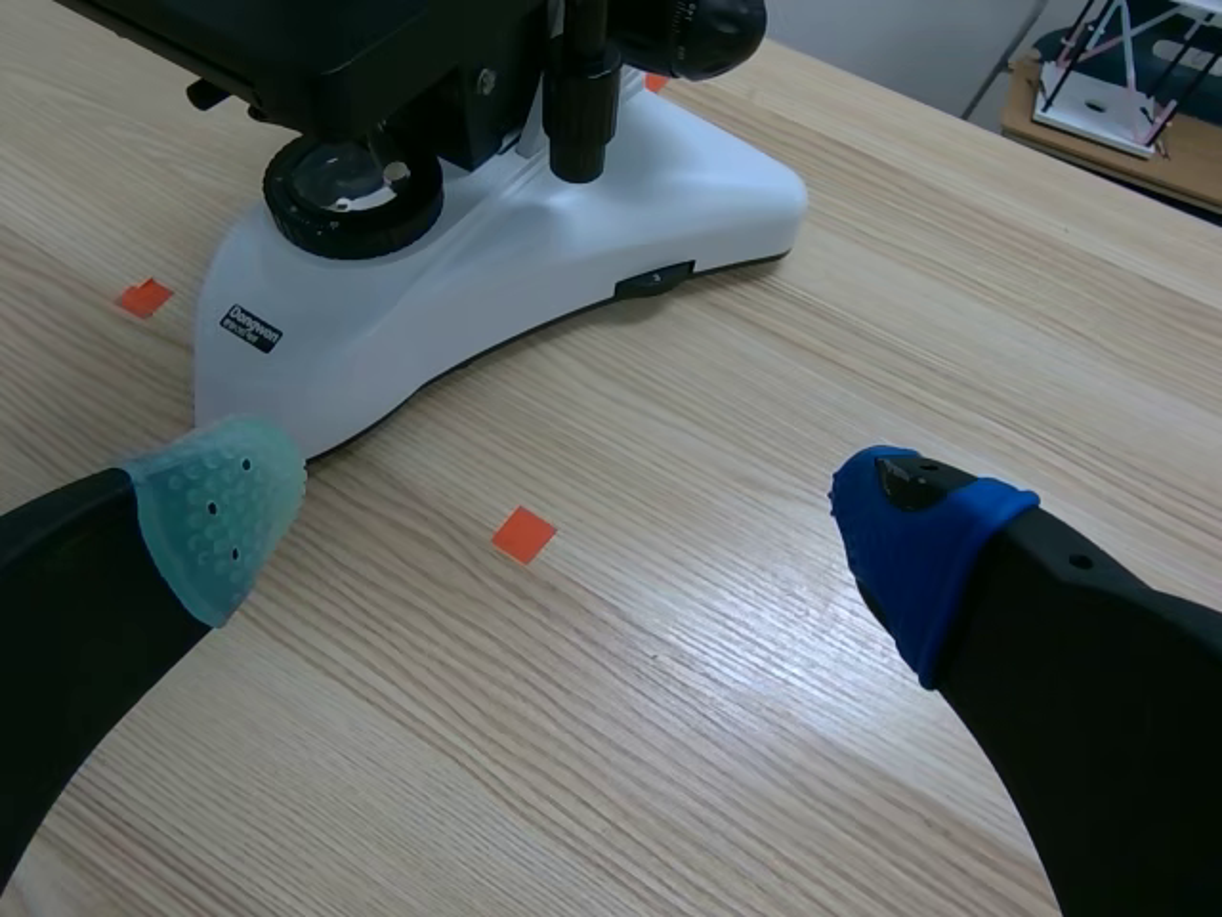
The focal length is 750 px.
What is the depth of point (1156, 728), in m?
0.066
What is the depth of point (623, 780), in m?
0.258
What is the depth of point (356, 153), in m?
0.283
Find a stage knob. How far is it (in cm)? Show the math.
Position in the image: (583, 106)
Edges: (542, 88), (618, 93)
Size in the image = sqrt((618 - 542)**2 + (93 - 88)**2) = 76 px
Actual size ~ 2.6 cm
Depth = focal length * actual size / size in the image = 750 * 2.6 / 76 = 25.7 cm
